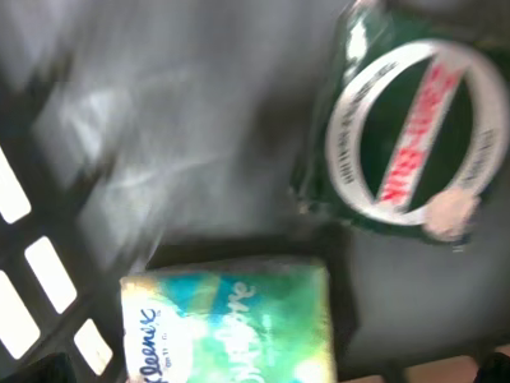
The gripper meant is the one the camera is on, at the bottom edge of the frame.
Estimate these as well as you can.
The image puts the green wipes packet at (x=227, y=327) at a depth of 140 mm.
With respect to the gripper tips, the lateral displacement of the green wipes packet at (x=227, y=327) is 14 mm left.
